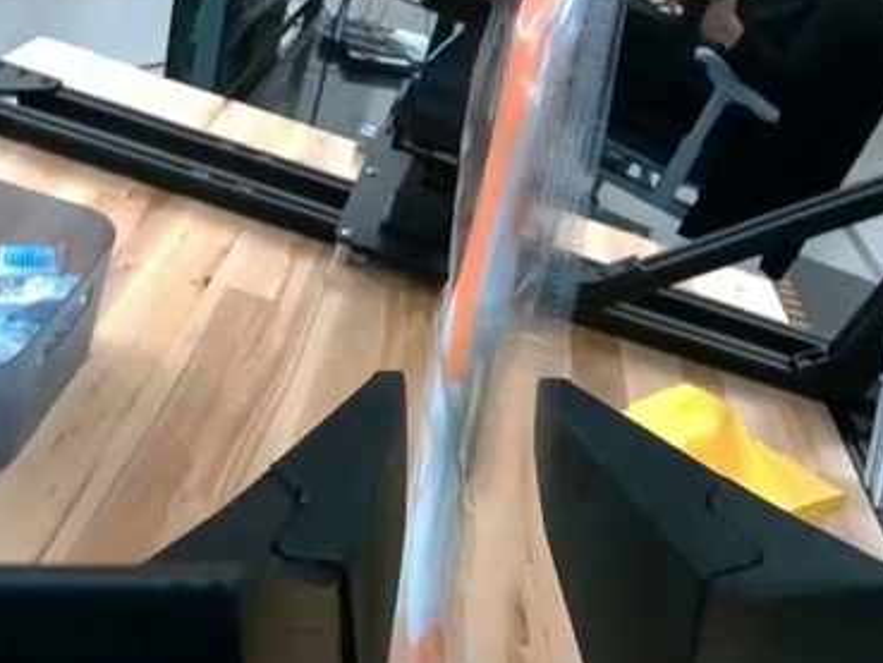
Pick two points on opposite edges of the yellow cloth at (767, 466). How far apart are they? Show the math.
Actual size ≈ 13.2 cm
Edge pixels: (653, 395), (833, 508)
Apparent size = √((833 - 653)² + (508 - 395)²) = 213 px
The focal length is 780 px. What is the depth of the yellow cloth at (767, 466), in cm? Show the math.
Distance from the camera = focal length · actual size / apparent size = 780 · 13.2 / 213 = 48.3 cm
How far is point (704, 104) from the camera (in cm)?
190.1
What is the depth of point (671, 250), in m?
0.604
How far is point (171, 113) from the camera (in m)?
0.706
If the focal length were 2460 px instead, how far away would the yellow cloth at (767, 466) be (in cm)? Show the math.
Distance from the camera = focal length · actual size / apparent size = 2460 · 13.2 / 213 = 152.5 cm
